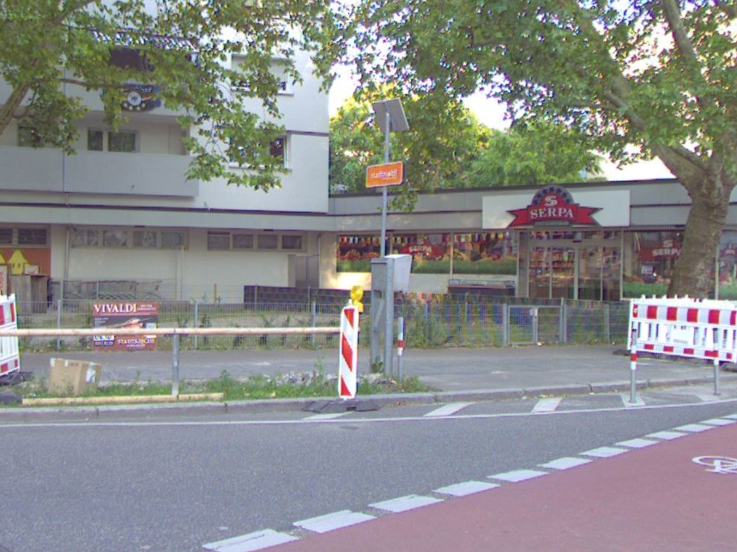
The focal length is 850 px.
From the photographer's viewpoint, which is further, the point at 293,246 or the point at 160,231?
the point at 293,246

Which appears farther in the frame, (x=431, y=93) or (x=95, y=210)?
(x=95, y=210)

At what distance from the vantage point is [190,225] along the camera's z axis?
30.2 metres

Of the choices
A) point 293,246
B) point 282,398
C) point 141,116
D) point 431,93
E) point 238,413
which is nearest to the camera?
point 238,413

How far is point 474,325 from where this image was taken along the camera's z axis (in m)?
22.7

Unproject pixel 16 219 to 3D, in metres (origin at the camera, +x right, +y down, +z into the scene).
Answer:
(-11.03, -1.75, 25.35)

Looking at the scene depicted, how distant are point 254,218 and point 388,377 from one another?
18.3m

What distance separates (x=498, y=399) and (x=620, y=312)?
471 inches

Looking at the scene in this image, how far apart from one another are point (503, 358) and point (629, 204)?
1275cm

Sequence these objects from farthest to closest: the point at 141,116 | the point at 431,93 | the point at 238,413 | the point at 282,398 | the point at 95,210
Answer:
the point at 141,116
the point at 95,210
the point at 431,93
the point at 282,398
the point at 238,413

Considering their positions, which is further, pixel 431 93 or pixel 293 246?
pixel 293 246

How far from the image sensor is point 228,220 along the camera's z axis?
1141 inches

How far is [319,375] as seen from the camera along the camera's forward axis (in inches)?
434

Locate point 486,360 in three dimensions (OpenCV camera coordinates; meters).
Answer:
(1.91, 1.37, 15.17)

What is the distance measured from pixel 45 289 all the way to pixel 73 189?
18.3 ft

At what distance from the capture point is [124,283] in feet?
93.5

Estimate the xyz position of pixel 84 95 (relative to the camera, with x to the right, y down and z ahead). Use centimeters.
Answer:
(-960, -599, 2785)

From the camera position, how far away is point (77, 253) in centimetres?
2814

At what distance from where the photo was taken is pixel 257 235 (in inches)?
1251

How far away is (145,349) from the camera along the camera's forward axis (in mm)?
14647

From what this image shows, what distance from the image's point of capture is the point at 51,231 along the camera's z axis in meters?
27.7

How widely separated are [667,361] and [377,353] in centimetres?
522

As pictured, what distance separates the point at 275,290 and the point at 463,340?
1053cm
